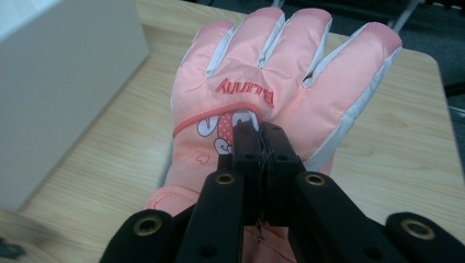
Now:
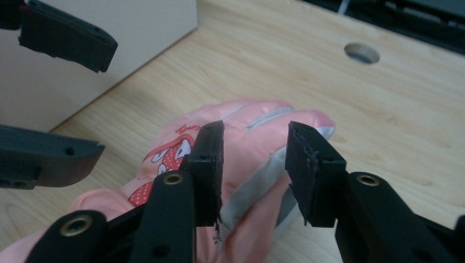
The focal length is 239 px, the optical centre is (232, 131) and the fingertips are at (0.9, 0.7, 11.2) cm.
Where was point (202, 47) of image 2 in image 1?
[158, 72]
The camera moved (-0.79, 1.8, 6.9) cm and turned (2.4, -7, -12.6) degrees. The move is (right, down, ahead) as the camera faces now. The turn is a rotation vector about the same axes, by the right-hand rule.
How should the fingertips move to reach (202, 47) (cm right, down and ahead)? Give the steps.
Same point in image 1: (158, 72)
Lens distortion: small
With the camera's turn undone = (158, 72) rotated by (-2.4, 7, 12.6) degrees = (202, 73)
Disparity in y = 73 - 47 = 26 px
Pixels from centre = 73 - 131 = -58 px
Depth = (focal length * move down - pixels from centre * move ahead) / disparity = (239 * 1.8 - (-58) * 6.9) / 26 = (430.2 - (-400.2)) / 26 = 830.4 / 26 = 31.9 cm
Right of the camera = (x - centre x) * depth / focal length = (202 - 232) * 31.9 / 239 = -4.0 cm
Down from the camera = (y - centre y) * depth / focal length = (47 - 131) * 31.9 / 239 = -11.2 cm
Offset = (right, down, depth) - fingertips = (-4.0, -11.2, 31.9) - (0.9, 0.7, 11.2) = (-4.9, -11.9, 20.7) cm
If I closed now, would that point be between the fingertips? no
